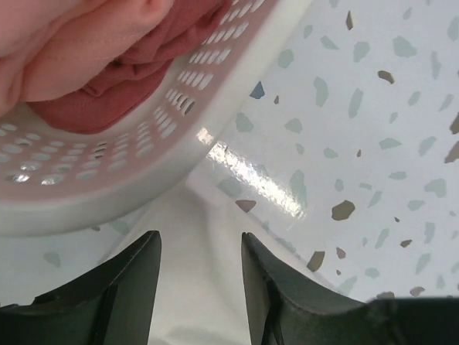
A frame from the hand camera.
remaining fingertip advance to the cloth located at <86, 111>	4.9 cm
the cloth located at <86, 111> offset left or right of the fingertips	5.7 cm left
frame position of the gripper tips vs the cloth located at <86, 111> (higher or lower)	lower
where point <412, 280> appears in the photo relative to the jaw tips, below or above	below
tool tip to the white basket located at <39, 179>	7.4 cm
